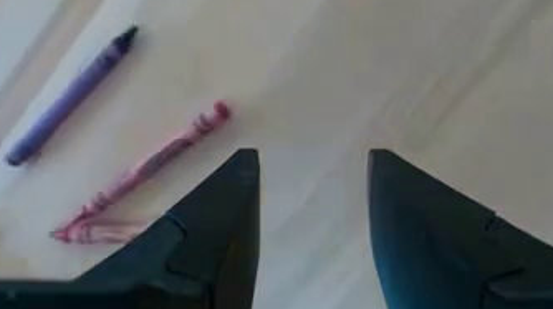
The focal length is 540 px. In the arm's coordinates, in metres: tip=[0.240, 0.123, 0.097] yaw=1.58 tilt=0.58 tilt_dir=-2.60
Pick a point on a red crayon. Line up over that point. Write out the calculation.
Red crayon: at (85, 230)
Going straight down, the gripper lands at: (384, 168)
Error right in the image ≈ -0.136 m
Error up in the image ≈ -0.029 m
Image right, in the arm's axes = (cos(yaw), sin(yaw)) = (cos(1.58), sin(1.58)) = (-0.009, 1.000)
Image up, in the arm's axes = (-sin(yaw), cos(yaw)) = (-1.000, -0.009)
Move = error right * image right + error up * image up = -0.136 * (-0.009, 1.000) + (-0.029) * (-1.000, -0.009) = (0.030, -0.136) m
Target = tip + move = (0.240, 0.123) + (0.030, -0.136) = (0.270, -0.013) m
Length of the move = sqrt(0.030^2 + (-0.136)^2) = 0.139 m
Already lined up (within 0.02 m)? 0.139 >= 0.02, so no
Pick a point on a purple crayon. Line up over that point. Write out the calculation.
Purple crayon: at (88, 80)
Going straight down, the gripper lands at: (384, 168)
Error right in the image ≈ -0.135 m
Error up in the image ≈ 0.041 m
Image right, in the arm's axes = (cos(yaw), sin(yaw)) = (cos(1.58), sin(1.58)) = (-0.009, 1.000)
Image up, in the arm's axes = (-sin(yaw), cos(yaw)) = (-1.000, -0.009)
Move = error right * image right + error up * image up = -0.135 * (-0.009, 1.000) + 0.041 * (-1.000, -0.009) = (-0.040, -0.135) m
Target = tip + move = (0.240, 0.123) + (-0.040, -0.135) = (0.200, -0.012) m
Length of the move = sqrt((-0.040)^2 + (-0.135)^2) = 0.141 m
Already lined up (within 0.02 m)? 0.141 >= 0.02, so no
